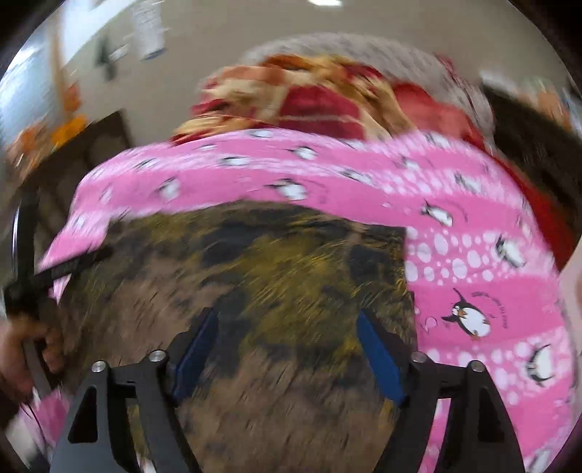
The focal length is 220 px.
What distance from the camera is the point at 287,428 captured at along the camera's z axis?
0.124 meters

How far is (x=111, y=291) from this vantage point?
0.217 metres

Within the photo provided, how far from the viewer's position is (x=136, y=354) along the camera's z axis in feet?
0.548

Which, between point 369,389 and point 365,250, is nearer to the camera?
point 369,389

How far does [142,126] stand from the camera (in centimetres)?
119.7

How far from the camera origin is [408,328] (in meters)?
0.157

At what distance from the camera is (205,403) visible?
139mm

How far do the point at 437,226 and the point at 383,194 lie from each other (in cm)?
8.2

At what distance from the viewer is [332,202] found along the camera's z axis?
0.825ft

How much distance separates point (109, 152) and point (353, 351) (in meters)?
2.082

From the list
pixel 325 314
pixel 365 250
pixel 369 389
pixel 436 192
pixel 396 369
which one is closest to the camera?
pixel 396 369

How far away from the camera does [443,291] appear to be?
184mm

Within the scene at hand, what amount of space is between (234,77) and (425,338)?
0.778m

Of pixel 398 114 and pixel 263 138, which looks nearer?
pixel 263 138

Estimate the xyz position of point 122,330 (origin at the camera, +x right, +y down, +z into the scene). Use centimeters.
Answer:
(-18.2, 9.0, 18.4)

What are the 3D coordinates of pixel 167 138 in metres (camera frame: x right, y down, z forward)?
(-0.858, -0.782, 1.271)

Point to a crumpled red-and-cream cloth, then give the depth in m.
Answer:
(291, 98), 0.576 m

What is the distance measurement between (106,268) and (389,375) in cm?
34.9
